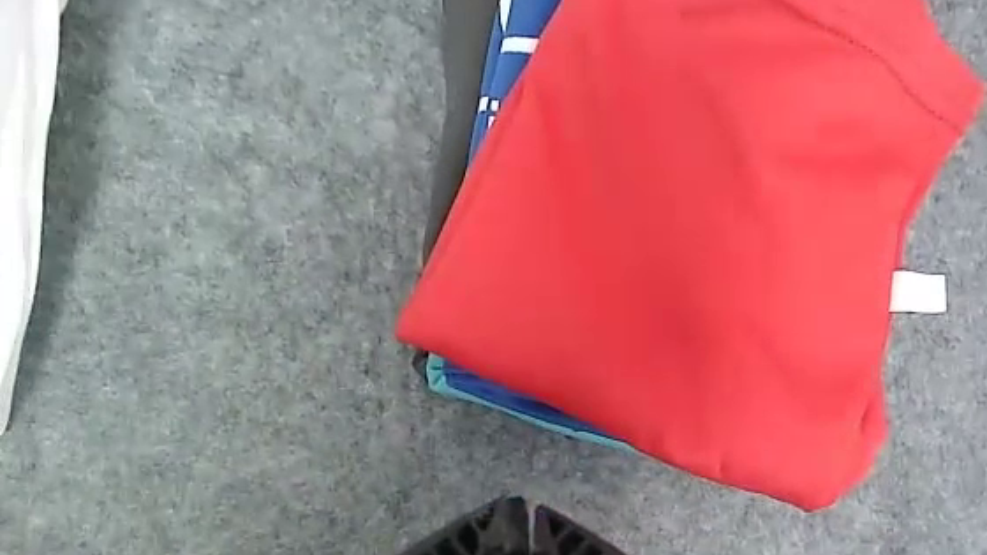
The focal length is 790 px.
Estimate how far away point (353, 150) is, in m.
0.276
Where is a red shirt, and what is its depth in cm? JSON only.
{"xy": [705, 236], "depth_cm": 24.3}
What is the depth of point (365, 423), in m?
0.272
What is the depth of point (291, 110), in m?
0.270
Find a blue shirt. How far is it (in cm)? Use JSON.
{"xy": [515, 67], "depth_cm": 25.5}
